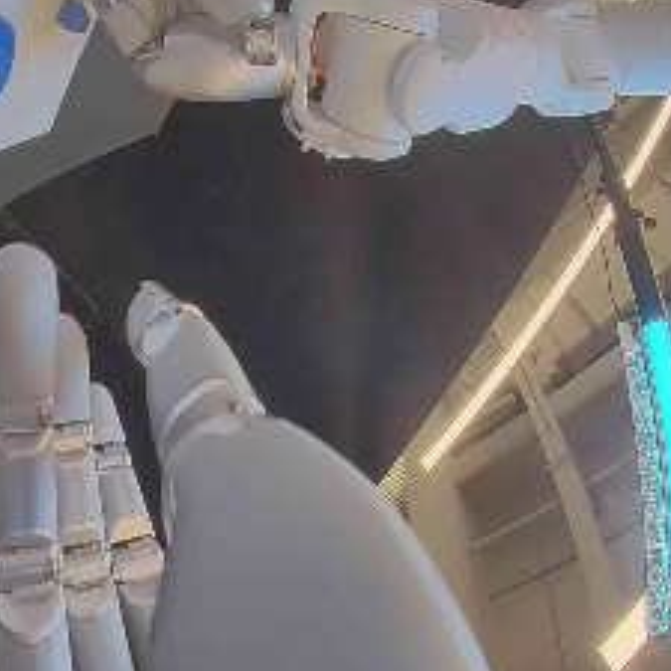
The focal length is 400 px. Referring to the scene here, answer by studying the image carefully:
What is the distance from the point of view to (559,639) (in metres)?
2.263

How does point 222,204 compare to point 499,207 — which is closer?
point 222,204

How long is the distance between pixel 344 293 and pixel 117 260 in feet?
2.179

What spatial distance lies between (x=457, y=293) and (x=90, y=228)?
3.709 feet

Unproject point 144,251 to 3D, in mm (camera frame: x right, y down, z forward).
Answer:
(-516, -208, 1048)

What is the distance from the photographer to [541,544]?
2.590m

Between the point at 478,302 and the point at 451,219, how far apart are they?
0.257 metres

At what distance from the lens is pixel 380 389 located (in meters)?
1.385

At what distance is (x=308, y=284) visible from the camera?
1.203 metres

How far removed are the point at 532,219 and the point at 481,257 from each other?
0.234 m

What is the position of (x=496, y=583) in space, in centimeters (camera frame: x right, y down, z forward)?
(123.3, 131.3, 261.5)

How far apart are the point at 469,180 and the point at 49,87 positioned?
1.182 meters

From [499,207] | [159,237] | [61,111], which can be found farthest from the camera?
[499,207]

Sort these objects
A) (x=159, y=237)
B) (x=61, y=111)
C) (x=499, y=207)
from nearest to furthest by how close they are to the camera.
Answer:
(x=61, y=111) < (x=159, y=237) < (x=499, y=207)

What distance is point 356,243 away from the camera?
1.206 meters

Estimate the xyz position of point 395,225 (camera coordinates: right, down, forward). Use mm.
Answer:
(181, -263, 1225)

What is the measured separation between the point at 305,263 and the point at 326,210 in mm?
137

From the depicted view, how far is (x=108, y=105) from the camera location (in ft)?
1.535

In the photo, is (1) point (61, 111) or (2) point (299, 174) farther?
(2) point (299, 174)

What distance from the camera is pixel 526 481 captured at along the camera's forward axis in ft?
9.197

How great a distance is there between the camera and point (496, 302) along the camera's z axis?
1402 mm

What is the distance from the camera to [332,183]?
1134mm

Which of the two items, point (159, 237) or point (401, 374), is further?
point (401, 374)
